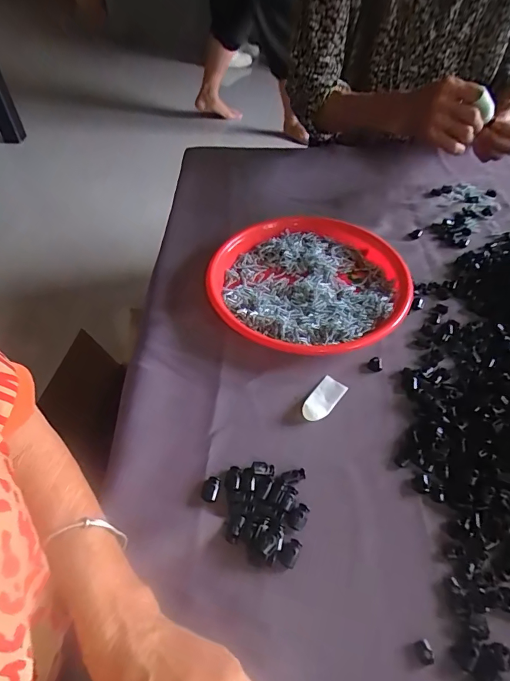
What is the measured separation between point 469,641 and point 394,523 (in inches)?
3.39

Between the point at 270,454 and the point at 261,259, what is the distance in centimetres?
27.8

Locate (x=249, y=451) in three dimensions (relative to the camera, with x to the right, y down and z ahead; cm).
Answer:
(-0.5, 10.2, 38.3)

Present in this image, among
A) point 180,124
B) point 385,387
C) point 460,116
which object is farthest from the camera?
point 180,124

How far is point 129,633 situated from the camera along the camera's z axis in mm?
246

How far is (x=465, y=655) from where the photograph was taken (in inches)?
11.12

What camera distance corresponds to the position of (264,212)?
71.4 centimetres

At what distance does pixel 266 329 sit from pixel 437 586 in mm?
281

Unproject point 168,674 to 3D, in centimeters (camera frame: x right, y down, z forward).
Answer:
(-4.8, 18.4, 22.9)

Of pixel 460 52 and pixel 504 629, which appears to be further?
pixel 460 52

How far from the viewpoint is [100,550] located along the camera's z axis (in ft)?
0.911

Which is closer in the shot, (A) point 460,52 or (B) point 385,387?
(B) point 385,387

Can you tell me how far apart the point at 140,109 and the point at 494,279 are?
2624 millimetres

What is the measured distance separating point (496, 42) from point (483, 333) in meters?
0.479

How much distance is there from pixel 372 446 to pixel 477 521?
0.326 ft

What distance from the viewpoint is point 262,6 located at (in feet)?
4.991

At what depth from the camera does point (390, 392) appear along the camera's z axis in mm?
426

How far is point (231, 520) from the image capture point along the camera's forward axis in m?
0.343

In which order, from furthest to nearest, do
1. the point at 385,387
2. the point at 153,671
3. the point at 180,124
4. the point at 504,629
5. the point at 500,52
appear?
the point at 180,124 > the point at 500,52 > the point at 385,387 > the point at 504,629 > the point at 153,671

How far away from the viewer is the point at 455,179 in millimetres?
666

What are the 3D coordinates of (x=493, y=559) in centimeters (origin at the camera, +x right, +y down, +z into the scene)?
(18.2, 16.7, 31.9)

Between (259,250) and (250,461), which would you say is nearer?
(250,461)

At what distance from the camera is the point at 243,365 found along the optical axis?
44.8 centimetres
